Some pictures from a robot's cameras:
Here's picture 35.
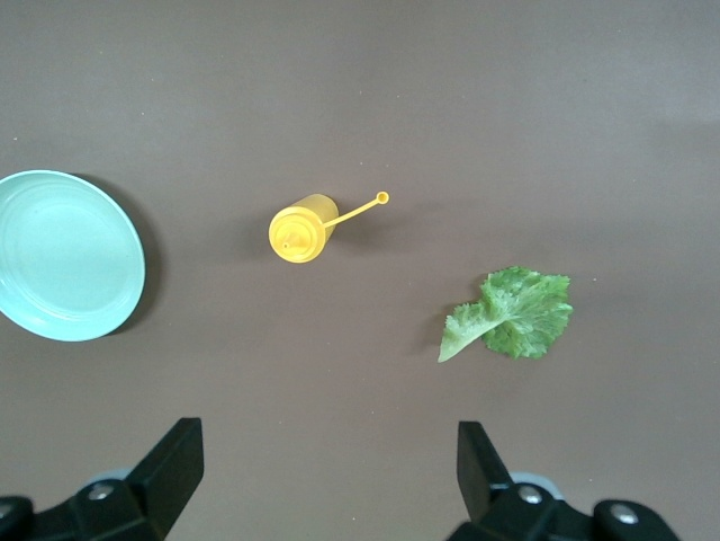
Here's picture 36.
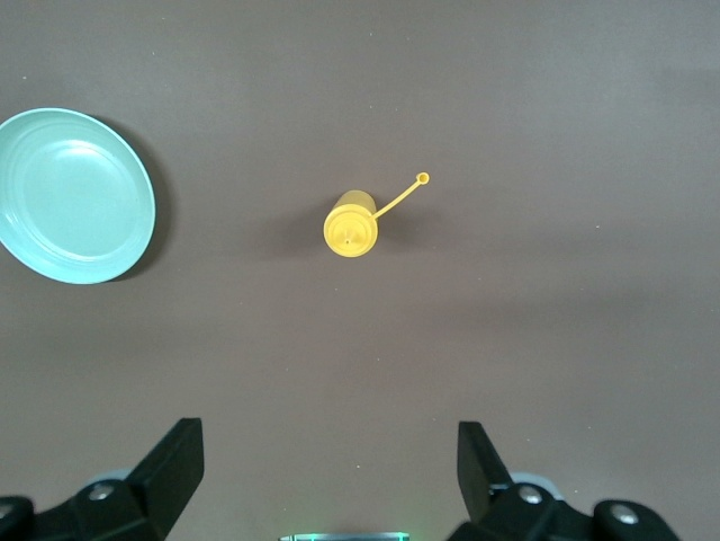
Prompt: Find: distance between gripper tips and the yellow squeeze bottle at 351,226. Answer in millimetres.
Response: 230

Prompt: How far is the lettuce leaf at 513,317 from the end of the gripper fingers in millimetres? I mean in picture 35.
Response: 382

